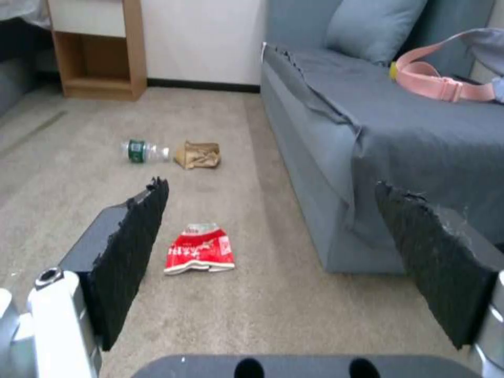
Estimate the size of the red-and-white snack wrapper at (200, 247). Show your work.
True size: about 15.5 cm
Opposite edges: (168, 250), (230, 246)
Size in pixels = sqrt((230 - 168)^2 + (250 - 246)^2) = 62 px
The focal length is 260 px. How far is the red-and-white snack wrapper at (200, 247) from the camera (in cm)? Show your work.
Distance from the camera = focal length * true size / size in pixels = 260 * 15.5 / 62 = 65.0 cm
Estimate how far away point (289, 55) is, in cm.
105.4
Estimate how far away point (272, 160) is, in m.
1.120
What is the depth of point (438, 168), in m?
0.500
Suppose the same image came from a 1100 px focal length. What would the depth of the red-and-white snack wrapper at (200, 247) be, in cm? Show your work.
Distance from the camera = focal length * true size / size in pixels = 1100 * 15.5 / 62 = 275.0 cm
